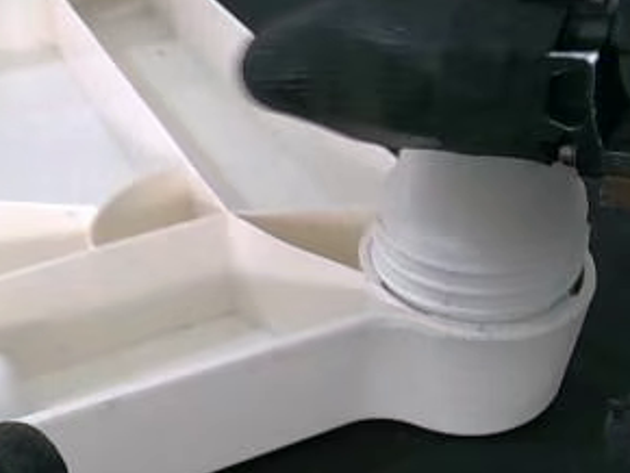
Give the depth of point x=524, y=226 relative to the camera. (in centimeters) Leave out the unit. 19.0
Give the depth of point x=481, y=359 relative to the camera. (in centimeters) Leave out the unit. 20.2
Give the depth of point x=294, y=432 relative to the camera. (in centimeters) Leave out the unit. 21.0
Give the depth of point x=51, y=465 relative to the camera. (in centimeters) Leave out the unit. 9.2
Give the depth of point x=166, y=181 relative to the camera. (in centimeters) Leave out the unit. 25.3
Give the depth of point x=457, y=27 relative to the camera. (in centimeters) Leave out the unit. 14.2
